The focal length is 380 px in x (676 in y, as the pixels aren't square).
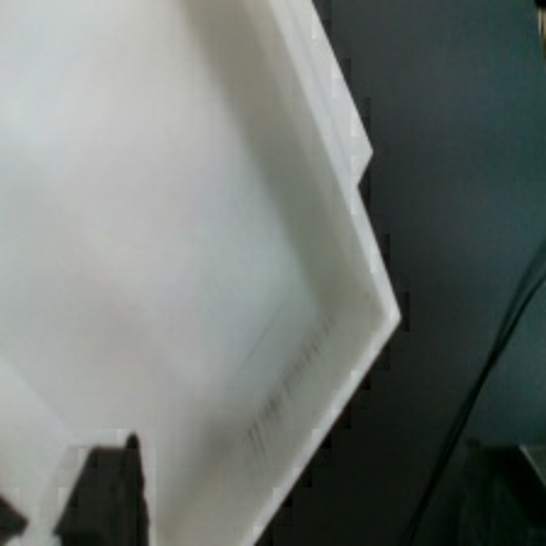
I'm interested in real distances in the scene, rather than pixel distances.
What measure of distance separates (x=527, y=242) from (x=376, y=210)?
0.554ft

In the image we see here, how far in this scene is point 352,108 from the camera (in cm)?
21.5

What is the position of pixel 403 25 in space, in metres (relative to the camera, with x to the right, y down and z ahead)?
(0.082, -0.088, 0.250)

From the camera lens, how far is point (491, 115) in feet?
0.966

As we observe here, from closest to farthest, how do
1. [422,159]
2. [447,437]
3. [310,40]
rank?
[310,40]
[422,159]
[447,437]

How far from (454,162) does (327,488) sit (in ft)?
0.582

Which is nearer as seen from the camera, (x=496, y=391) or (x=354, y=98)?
(x=354, y=98)

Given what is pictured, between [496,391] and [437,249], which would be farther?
[496,391]

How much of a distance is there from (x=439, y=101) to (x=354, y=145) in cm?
9.3

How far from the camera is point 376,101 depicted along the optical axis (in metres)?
0.255

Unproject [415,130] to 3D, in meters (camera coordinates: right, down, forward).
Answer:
(0.098, -0.055, 0.272)

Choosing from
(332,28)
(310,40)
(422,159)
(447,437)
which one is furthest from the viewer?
(447,437)

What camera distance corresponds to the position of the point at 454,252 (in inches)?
12.36

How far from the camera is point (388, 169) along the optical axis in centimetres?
27.1

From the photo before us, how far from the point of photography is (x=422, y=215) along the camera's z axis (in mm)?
293

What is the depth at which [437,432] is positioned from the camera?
360 mm

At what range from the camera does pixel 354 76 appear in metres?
0.244

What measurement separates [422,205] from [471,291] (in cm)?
8.1

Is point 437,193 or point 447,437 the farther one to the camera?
point 447,437

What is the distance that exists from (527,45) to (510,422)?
0.218 meters

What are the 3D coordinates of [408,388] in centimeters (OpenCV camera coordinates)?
(11.3, 5.8, 33.1)

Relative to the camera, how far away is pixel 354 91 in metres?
0.246
